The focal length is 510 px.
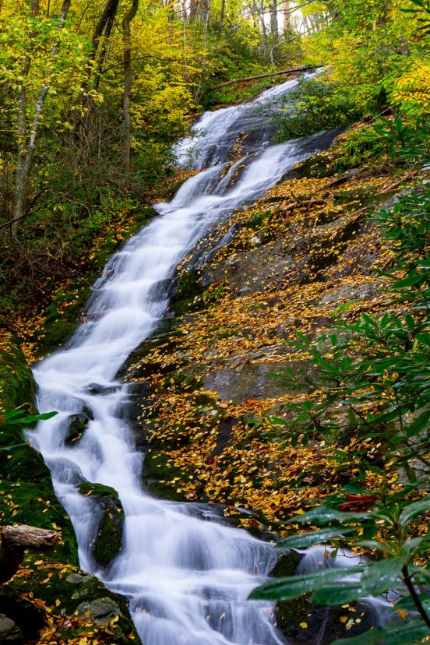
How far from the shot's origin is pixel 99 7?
17.1 metres

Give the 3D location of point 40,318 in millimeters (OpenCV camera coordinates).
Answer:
(-3907, -86, 11616)

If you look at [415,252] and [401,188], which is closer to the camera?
[415,252]

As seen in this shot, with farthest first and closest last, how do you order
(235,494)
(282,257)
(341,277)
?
1. (282,257)
2. (341,277)
3. (235,494)

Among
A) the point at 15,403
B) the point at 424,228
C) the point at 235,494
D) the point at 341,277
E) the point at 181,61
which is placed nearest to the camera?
the point at 424,228

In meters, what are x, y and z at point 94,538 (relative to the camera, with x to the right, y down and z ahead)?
(-1.28, 2.30, 5.58)

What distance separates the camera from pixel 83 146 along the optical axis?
15319 millimetres

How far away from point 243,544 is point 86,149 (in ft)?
42.5

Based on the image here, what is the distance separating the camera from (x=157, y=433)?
7248 millimetres

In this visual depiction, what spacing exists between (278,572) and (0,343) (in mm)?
6963

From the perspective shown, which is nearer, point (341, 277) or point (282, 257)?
point (341, 277)

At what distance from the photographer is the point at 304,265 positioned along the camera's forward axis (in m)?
9.82

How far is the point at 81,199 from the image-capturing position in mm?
14633

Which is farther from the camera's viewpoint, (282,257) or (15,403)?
(282,257)

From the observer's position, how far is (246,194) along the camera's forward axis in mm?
14191

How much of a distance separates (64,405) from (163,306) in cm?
350

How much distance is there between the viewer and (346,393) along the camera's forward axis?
6.82 ft

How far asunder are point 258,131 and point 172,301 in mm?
10178

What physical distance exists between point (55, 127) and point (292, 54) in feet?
53.4

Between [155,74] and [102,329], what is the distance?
11.5m

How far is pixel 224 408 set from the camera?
7.02 metres

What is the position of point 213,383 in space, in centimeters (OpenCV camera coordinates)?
(-1, 90, 759)

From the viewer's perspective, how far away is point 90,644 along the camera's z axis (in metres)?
3.59
